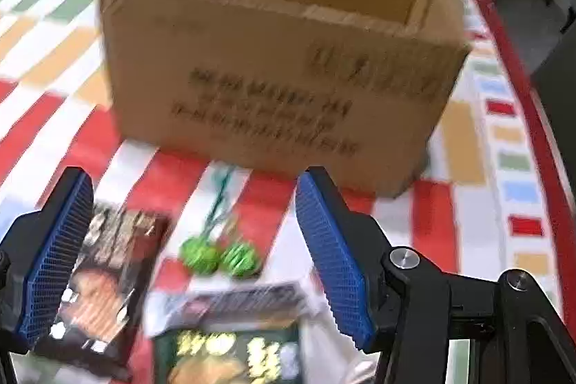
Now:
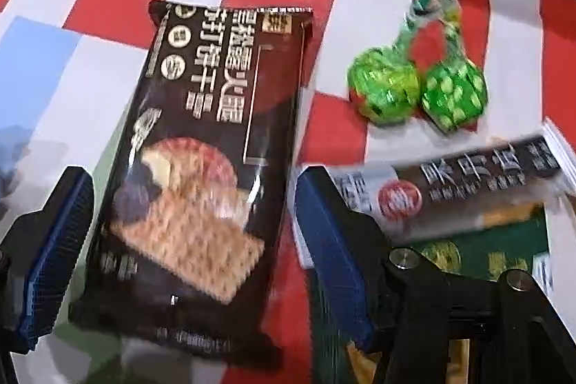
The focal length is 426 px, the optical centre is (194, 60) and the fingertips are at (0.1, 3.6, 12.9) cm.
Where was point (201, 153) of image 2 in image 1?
[102, 278]
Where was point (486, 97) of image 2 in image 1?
[265, 260]
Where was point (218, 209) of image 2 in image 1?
[106, 304]
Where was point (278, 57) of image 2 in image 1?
[143, 239]
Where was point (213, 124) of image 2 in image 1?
[106, 268]
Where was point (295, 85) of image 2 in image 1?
[155, 251]
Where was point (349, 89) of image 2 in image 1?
[180, 256]
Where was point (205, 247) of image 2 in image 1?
[98, 321]
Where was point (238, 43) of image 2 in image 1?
[123, 231]
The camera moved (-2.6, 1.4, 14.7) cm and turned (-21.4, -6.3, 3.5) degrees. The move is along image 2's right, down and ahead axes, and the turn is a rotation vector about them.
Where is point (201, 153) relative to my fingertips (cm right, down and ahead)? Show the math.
Match in image 1: (102, 278)
Lens distortion: too large to triangulate
Depth by eye ≈ 12.5 cm
Right of the camera = (x - centre x) × depth / focal length = (201 - 194) × 12.5 / 426 = 0.2 cm
Down from the camera = (y - centre y) × depth / focal length = (153 - 60) × 12.5 / 426 = 2.7 cm
Offset = (right, down, depth) - fingertips = (0.2, 2.7, 12.5) - (0.1, 3.6, 12.9) = (0.1, -0.9, -0.4) cm
If I closed now, would that point be between the fingertips? yes
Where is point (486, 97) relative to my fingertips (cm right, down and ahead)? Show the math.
Match in image 1: (265, 260)
Lens distortion: too large to triangulate
Depth by eye ≈ 11.7 cm
Right of the camera ≈ 9.7 cm
Down from the camera ≈ 1.2 cm
Offset = (right, down, depth) - fingertips = (9.7, 1.2, 11.7) - (0.1, 3.6, 12.9) = (9.6, -2.4, -1.2) cm
If I closed now, would that point be between the fingertips? no
